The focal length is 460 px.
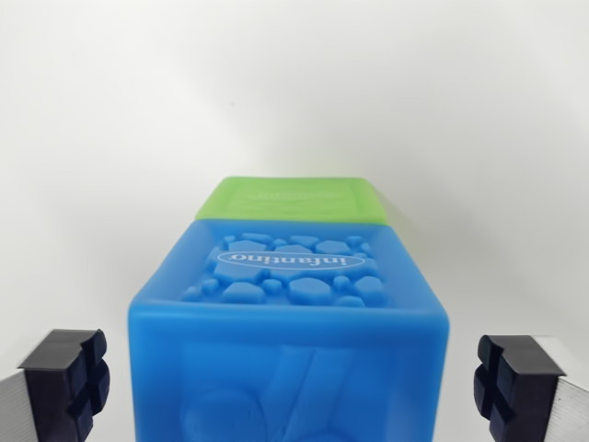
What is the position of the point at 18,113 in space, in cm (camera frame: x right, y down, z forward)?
(-10.1, -3.9, 16.7)

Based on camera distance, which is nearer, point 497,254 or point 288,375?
point 288,375

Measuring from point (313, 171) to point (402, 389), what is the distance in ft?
0.34

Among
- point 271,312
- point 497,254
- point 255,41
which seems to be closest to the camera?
point 271,312

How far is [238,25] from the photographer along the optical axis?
160 mm

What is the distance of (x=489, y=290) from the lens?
0.613ft

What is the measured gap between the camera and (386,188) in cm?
17.5

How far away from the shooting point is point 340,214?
5.20 inches

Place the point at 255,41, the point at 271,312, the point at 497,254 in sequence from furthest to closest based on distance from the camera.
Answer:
the point at 497,254 > the point at 255,41 > the point at 271,312

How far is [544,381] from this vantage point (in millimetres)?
89

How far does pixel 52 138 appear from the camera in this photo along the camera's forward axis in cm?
17.0

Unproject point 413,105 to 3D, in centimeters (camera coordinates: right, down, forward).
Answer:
(4.0, -4.2, 16.7)

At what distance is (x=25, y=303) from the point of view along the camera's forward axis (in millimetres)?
187

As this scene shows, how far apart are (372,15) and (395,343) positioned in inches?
4.78

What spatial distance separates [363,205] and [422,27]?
68 mm

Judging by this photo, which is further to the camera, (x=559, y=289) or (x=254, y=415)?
(x=559, y=289)

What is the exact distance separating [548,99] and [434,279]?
7.7 cm

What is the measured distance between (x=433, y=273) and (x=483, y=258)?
0.02 m

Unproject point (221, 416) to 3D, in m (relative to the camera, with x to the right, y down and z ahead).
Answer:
(-0.014, 0.034, 0.083)

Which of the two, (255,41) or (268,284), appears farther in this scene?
(255,41)

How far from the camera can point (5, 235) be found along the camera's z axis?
7.07 inches

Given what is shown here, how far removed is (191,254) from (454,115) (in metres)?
0.11

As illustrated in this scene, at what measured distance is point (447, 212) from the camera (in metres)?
0.18
